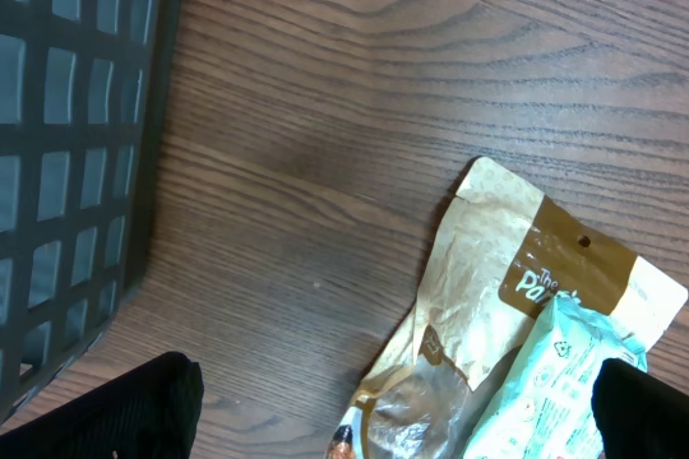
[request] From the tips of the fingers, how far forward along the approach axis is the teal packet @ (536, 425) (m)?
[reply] The teal packet @ (536, 425) is 0.077 m ahead.
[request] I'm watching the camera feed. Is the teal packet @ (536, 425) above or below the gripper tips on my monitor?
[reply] The teal packet @ (536, 425) appears below the gripper tips in the picture.
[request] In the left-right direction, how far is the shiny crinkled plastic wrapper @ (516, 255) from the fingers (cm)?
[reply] Looks like 6.6 cm right.
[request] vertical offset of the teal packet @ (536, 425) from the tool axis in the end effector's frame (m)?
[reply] Move 0.113 m down.
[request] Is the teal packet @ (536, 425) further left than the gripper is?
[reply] No
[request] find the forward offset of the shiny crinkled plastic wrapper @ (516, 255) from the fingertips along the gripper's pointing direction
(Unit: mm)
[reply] I'd say 121 mm.
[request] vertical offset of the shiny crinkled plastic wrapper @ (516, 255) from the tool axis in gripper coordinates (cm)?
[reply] Shift 3.6 cm down.
